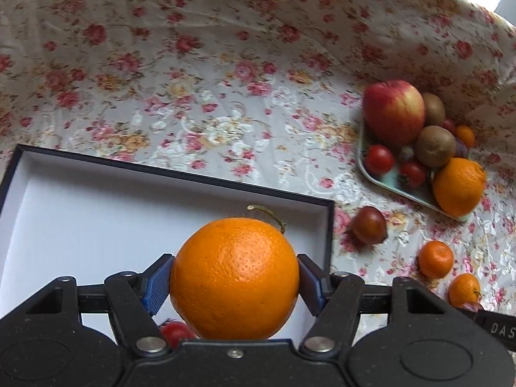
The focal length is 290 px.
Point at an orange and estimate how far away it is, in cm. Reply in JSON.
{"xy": [234, 276], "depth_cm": 10.9}
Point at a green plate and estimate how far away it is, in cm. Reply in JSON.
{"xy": [422, 195], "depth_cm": 28.4}
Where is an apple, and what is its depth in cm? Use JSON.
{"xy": [392, 106], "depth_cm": 25.1}
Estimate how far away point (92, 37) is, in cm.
25.7
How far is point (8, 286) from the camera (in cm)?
21.7
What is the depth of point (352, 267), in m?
0.255
